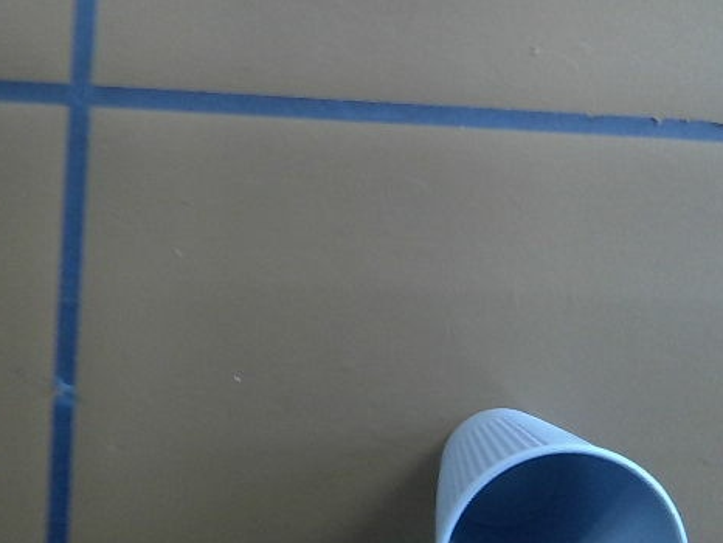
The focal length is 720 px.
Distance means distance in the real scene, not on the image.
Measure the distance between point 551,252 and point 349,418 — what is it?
122 mm

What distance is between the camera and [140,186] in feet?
1.096

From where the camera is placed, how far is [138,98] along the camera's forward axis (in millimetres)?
333

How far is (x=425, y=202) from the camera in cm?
33.5

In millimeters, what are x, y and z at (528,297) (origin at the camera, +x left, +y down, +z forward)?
(-79, 12, 336)

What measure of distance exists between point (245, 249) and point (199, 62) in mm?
87

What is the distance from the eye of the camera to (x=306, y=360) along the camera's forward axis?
0.336m

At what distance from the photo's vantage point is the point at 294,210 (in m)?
0.335

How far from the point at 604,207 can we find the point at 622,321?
2.18 inches

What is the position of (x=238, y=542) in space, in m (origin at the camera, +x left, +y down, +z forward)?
(0.056, 0.125, 0.337)

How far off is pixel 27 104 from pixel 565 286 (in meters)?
0.260

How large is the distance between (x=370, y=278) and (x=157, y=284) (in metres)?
0.097

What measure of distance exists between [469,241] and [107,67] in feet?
0.599

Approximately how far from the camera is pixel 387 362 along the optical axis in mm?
336

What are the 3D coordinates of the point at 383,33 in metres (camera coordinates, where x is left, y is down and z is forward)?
(-0.010, -0.111, 0.334)

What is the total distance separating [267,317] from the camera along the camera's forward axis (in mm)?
336

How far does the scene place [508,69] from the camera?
33.4 centimetres

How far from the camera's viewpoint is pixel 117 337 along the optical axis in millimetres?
335
